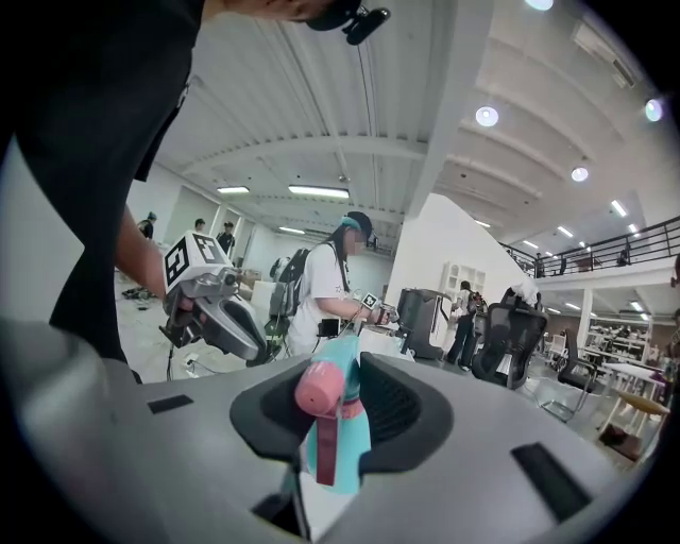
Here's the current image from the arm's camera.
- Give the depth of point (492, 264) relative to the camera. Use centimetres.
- 308 centimetres
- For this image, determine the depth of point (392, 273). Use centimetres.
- 305 centimetres
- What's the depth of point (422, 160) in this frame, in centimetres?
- 158 centimetres
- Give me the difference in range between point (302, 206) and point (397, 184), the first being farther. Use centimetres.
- 167 centimetres
